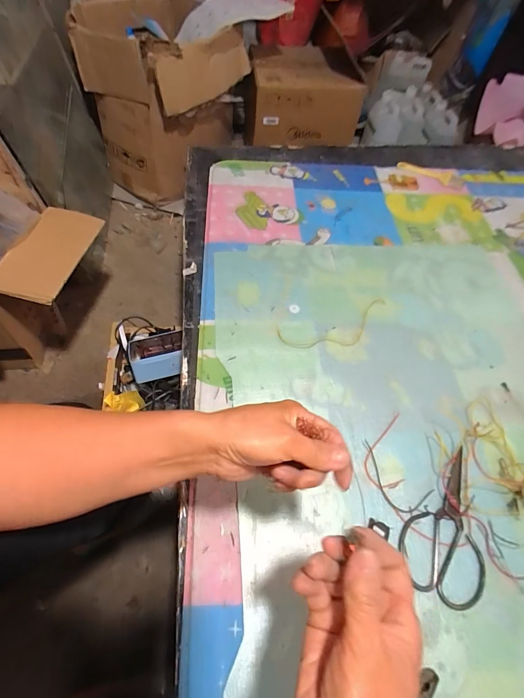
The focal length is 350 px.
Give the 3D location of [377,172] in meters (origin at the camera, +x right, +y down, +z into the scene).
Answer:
(0.297, -0.462, 0.904)

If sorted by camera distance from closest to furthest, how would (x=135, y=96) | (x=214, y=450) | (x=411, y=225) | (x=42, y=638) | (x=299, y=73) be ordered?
(x=214, y=450), (x=42, y=638), (x=411, y=225), (x=135, y=96), (x=299, y=73)

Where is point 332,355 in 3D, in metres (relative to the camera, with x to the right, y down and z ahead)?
(0.120, 0.009, 0.606)

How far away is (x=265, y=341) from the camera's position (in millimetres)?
606

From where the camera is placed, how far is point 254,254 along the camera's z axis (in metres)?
0.715

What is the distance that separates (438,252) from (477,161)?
439 millimetres

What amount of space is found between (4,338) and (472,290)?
96.1cm

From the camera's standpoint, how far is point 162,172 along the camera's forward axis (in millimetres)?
1068

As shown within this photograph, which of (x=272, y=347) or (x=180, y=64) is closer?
(x=272, y=347)

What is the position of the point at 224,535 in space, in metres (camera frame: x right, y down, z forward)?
(-0.048, 0.235, 0.447)

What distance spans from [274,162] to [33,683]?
1.151 m

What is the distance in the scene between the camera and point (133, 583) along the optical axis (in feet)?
2.129

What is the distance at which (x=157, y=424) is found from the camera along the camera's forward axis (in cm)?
28.5

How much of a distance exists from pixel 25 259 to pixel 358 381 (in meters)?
0.642

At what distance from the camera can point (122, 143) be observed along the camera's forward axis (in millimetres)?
1026

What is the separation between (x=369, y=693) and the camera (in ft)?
0.659

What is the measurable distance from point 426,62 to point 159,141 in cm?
109.6

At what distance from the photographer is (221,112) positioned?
3.389 feet

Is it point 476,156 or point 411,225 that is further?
point 476,156

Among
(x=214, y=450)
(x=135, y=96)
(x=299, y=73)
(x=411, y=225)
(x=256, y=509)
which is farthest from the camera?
(x=299, y=73)

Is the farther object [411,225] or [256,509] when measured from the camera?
[411,225]

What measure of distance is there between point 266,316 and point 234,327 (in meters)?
0.064

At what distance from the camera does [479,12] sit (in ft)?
3.792
